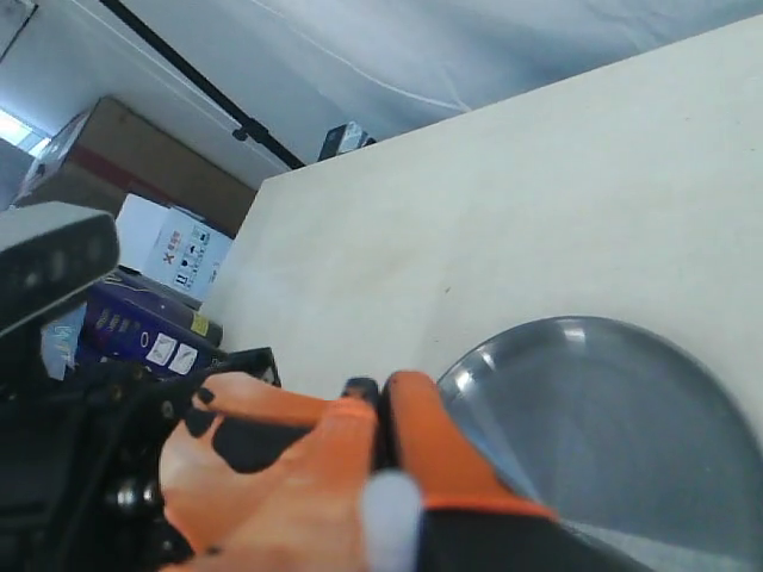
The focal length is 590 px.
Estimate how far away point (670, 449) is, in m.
0.34
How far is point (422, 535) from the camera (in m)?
0.07
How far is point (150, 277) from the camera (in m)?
1.57
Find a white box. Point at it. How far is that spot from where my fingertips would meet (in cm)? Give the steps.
Where the fingertips would meet: at (387, 425), depth ≈ 12.0 cm
White box: at (171, 247), depth ≈ 160.4 cm
Ahead = object depth − fingertip depth = 160.4 − 12.0 = 148.4 cm
Right of the fingertips ≈ -56.8 cm
Down from the fingertips ≈ -7.1 cm
Total distance = √(ahead² + right² + down²) = √(148.4² + (-56.8)² + (-7.1)²) = 159.1 cm
